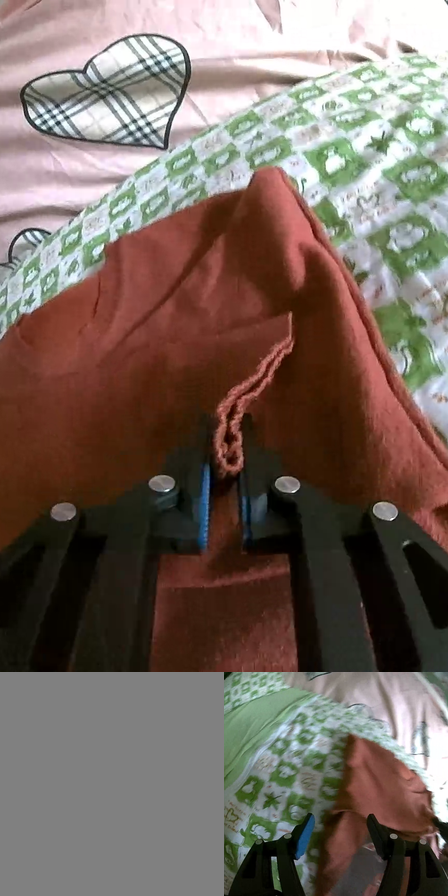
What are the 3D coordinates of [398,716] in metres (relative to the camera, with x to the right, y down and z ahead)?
(0.253, -0.284, 0.319)

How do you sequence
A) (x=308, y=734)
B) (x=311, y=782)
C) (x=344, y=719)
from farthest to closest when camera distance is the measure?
(x=344, y=719) > (x=308, y=734) > (x=311, y=782)

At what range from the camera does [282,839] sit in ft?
0.226

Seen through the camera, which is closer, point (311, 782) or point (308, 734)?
point (311, 782)

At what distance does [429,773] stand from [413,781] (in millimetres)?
368

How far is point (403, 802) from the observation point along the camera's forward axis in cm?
24.6

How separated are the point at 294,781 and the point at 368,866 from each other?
173 mm

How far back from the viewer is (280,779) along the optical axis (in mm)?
142

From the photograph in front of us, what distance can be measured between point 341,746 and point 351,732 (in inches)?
3.22

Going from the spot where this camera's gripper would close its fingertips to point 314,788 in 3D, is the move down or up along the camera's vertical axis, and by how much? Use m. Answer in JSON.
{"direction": "up", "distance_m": 0.033}

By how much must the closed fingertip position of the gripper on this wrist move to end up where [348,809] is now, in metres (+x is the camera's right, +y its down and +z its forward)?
(0.012, -0.004, 0.016)

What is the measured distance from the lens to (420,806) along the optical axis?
30.3cm

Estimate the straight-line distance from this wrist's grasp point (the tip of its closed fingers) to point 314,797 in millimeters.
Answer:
49

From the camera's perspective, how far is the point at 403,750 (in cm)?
42.2

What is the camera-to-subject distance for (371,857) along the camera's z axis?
13.0 centimetres

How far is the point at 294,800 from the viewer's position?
13.7 cm

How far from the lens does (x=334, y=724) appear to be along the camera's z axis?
0.863ft

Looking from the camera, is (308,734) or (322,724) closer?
(308,734)

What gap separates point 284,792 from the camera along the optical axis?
13.6cm

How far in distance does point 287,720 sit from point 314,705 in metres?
0.136

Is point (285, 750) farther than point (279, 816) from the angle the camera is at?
Yes

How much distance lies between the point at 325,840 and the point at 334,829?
0.020m

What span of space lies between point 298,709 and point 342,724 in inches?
5.39

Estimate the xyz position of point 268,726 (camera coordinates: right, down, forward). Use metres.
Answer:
(-0.148, -0.126, 0.171)

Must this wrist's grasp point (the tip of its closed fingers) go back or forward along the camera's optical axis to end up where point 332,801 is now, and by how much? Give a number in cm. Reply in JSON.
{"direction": "forward", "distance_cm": 3.5}

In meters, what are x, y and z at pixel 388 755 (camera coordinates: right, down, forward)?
(0.160, -0.089, 0.293)

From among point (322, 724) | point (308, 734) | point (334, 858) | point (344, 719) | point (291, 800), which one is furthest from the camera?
point (344, 719)
